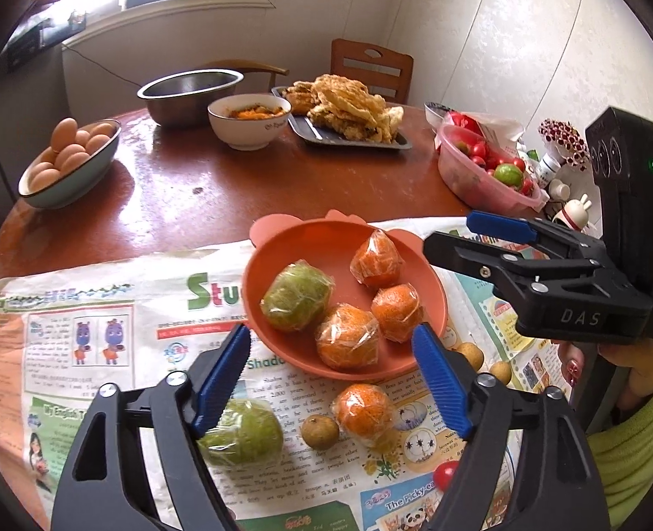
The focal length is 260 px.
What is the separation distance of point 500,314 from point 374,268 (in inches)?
6.55

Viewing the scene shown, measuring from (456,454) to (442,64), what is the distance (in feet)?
4.125

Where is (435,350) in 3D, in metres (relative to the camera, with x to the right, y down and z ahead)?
(0.043, 0.034, 0.094)

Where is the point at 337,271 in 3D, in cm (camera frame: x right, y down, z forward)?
(1.0, 0.5, 22.3)

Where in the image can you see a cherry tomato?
(445, 474)

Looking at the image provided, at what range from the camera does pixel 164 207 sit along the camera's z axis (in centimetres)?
23.4

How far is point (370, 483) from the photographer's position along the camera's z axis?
0.126 m

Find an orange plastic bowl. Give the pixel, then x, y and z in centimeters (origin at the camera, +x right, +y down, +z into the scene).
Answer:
(344, 242), at (1.6, -2.1, 23.2)

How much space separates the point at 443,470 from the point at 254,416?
0.131 m

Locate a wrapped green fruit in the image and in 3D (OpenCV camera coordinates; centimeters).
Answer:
(296, 298), at (-1.8, 2.0, 15.7)

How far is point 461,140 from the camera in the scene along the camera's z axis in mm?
397

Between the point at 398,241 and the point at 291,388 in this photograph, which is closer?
the point at 291,388

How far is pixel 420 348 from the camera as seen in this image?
4.25 inches

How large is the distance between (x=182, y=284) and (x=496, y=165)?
51.1cm

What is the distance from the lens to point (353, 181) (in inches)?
12.63

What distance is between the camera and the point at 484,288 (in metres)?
0.253

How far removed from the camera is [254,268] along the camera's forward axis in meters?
0.182

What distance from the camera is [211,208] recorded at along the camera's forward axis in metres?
0.245

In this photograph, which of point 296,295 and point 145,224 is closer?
point 296,295

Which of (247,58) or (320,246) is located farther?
(247,58)
